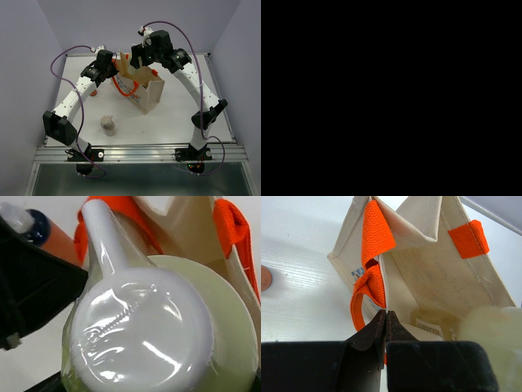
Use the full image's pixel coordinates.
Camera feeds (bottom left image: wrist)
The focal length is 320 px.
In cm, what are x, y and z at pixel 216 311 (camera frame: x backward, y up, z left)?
(-11.5, -0.6, -3.2)

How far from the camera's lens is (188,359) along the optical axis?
0.09 meters

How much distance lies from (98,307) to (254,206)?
0.49 meters

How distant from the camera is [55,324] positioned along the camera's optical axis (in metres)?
0.56

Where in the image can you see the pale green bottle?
[156, 344]

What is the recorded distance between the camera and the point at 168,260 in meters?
0.13

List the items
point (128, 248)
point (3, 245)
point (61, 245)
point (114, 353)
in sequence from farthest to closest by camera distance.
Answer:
point (61, 245)
point (3, 245)
point (128, 248)
point (114, 353)

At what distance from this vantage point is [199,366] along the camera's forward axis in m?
0.09

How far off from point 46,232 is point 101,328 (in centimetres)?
36.7

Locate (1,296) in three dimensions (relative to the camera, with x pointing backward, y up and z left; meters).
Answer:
(-0.200, -0.002, 0.075)

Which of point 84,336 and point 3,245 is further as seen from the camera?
point 3,245

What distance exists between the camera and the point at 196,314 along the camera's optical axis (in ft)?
0.31

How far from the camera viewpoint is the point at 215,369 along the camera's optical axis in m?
0.11

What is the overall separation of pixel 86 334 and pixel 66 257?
39.5 centimetres

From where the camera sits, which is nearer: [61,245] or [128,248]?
[128,248]

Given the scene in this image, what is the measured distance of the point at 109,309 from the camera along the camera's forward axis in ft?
0.32

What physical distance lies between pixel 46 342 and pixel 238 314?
47.8 cm

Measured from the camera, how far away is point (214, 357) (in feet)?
0.35
